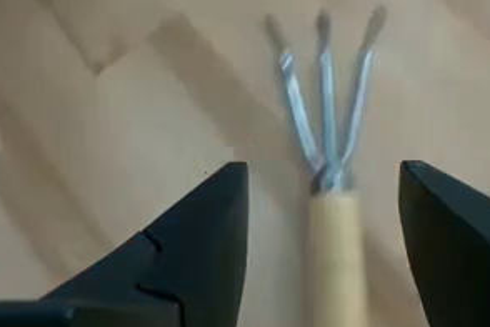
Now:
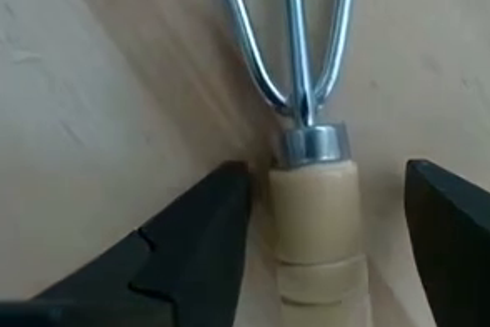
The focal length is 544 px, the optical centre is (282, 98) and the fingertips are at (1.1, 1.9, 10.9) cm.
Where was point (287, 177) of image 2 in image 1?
[318, 202]
